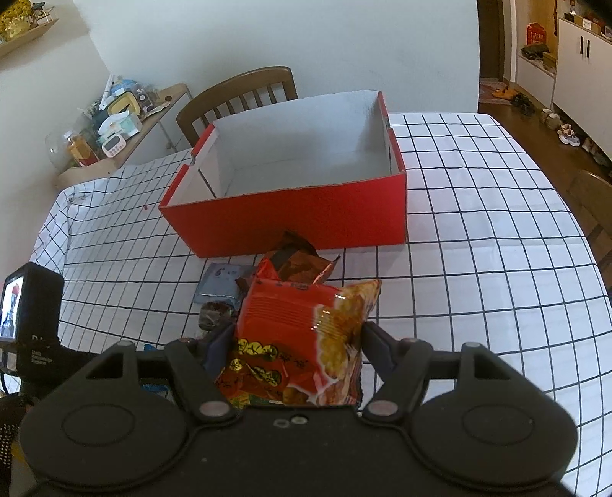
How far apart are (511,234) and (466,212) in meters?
0.068

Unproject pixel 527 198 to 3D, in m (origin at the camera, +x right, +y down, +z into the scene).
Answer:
(0.325, -0.089, 0.306)

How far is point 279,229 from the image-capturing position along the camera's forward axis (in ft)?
1.033

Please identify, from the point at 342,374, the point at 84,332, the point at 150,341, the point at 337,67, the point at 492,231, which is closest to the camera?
the point at 342,374

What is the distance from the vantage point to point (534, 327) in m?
0.217

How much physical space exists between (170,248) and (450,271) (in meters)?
0.401

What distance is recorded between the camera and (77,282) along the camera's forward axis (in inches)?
17.94

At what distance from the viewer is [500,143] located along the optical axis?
38.2 cm

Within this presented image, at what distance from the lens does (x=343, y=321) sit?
0.117 metres

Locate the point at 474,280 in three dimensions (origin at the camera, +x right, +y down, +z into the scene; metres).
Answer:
(0.189, 0.022, 0.269)

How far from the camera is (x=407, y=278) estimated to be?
29.5 cm

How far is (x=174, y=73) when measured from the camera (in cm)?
97.1

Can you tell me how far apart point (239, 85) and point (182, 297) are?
33.61 inches

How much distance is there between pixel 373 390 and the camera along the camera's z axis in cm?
23.5

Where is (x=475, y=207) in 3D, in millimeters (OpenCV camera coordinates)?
(231, -71, 323)

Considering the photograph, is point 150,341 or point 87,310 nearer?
point 150,341

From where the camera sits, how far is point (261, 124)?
16.67 inches

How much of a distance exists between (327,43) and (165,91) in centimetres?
73.7

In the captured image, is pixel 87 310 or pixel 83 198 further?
pixel 83 198

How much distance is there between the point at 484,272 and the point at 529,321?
0.258 ft

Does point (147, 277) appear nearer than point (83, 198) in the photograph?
Yes

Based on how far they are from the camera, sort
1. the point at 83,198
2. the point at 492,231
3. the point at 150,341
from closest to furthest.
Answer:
the point at 492,231 → the point at 150,341 → the point at 83,198

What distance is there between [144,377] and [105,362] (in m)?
0.014
